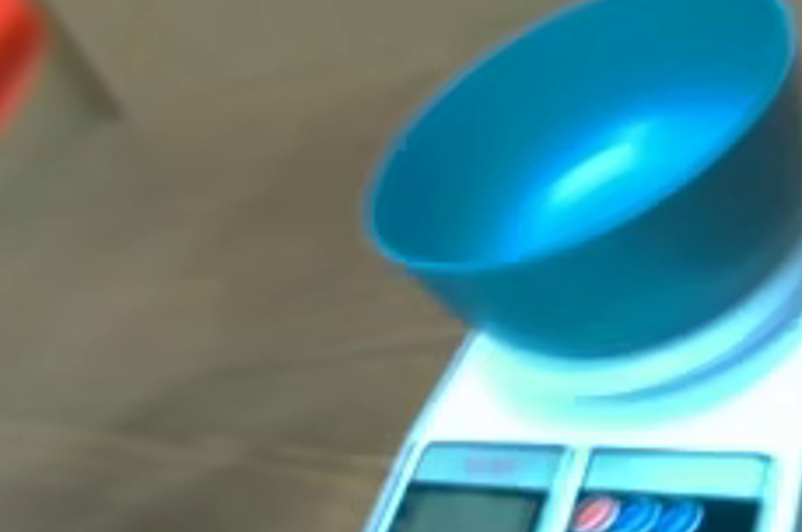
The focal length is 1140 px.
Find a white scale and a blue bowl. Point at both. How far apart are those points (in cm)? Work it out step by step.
White scale: at (590, 526), depth ≈ 35.6 cm
Blue bowl: at (583, 110), depth ≈ 47.9 cm
Difference in the image plane ≈ 13.1 cm
Depth difference = 47.9 − 35.6 = 12.3 cm
Straight-line distance = √(difference in the image plane² + depth difference²) = √(13.1² + 12.3²) = 18.0 cm
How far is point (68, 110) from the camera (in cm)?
110.4
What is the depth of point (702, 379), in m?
0.373
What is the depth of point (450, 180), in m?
0.467
